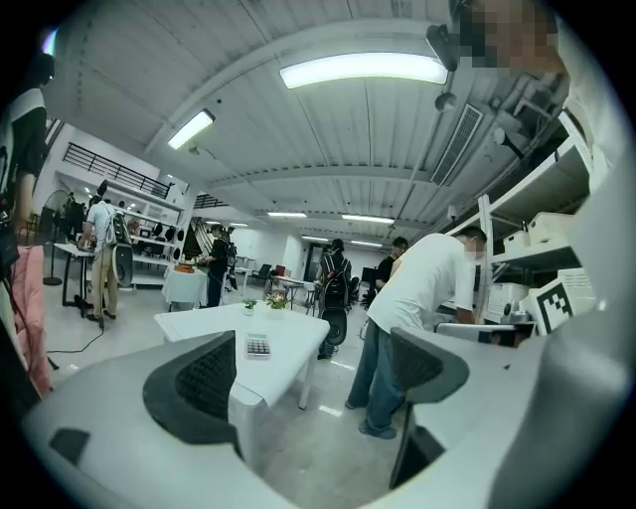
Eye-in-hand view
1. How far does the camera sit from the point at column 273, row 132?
1.79 m
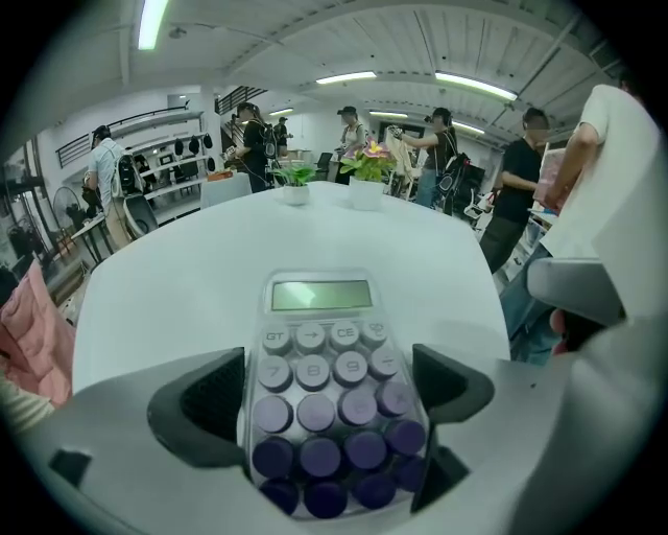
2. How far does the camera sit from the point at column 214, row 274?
0.16 m
